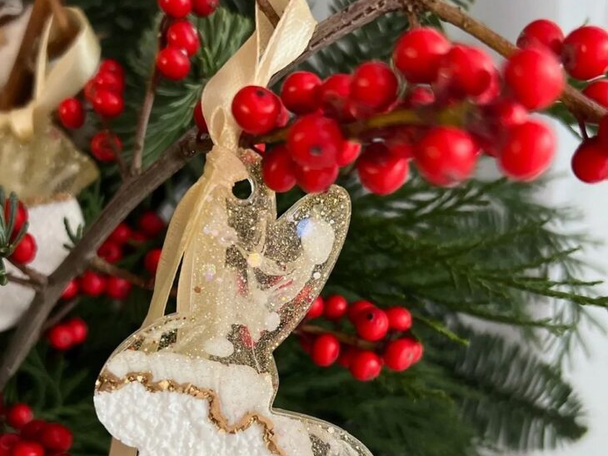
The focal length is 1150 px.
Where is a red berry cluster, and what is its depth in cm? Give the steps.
Location: (406, 117)
Opposite edges: (247, 132), (560, 94)
Size in pixels = sqrt((560 - 247)^2 + (132 - 94)^2) = 315 px
Actual size: about 5.1 cm
Distance = focal length * actual size / size in pixels = 1150 * 5.1 / 315 = 18.6 cm
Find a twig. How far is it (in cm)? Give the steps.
Location: (147, 103)
Opposite edges: (134, 172), (165, 16)
Size in pixels = sqrt((165 - 134)^2 + (172 - 16)^2) = 159 px
Actual size: about 3.4 cm
Distance = focal length * actual size / size in pixels = 1150 * 3.4 / 159 = 24.6 cm
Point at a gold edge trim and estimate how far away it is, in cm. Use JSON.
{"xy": [236, 428], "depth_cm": 24.6}
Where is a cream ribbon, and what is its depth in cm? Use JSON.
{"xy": [191, 204], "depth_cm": 23.3}
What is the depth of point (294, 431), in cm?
24.9
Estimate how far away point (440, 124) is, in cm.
18.0
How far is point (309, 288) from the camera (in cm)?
24.0
